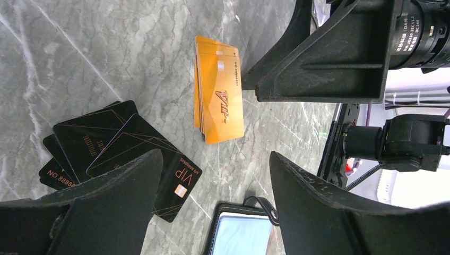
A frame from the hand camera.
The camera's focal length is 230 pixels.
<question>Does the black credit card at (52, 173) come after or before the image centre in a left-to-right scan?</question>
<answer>before</answer>
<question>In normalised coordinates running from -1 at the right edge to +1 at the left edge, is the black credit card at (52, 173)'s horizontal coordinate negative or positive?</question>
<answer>positive</answer>
